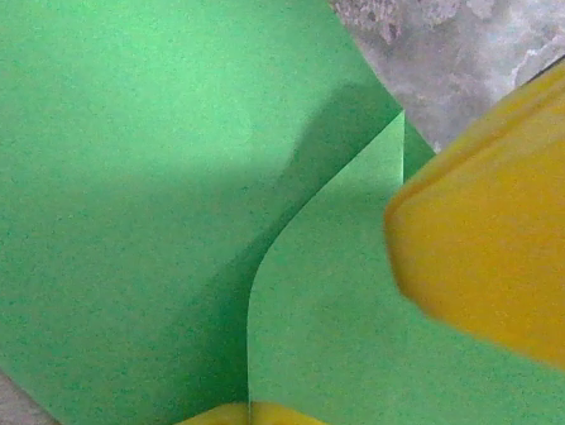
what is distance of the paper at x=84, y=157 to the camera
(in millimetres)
~82 millimetres
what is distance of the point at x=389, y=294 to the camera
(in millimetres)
~112 millimetres
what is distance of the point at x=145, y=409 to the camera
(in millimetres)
~83 millimetres
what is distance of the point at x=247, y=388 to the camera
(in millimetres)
~94 millimetres
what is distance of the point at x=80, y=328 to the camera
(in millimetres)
~79 millimetres
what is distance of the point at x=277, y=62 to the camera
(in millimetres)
~105 millimetres
